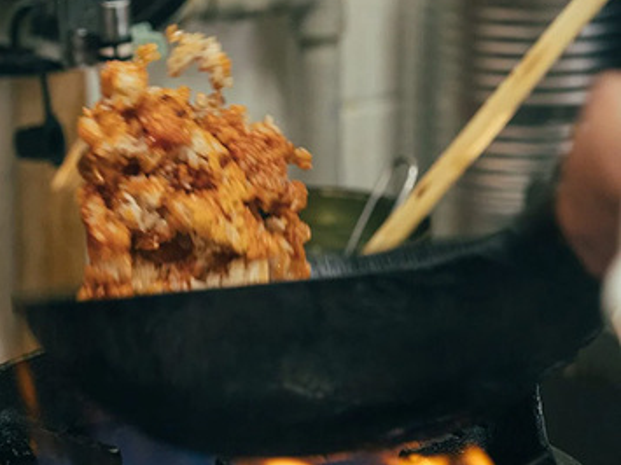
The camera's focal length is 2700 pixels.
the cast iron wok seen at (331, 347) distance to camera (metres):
1.45
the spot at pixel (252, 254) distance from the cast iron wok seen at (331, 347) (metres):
0.19
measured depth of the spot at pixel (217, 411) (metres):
1.46
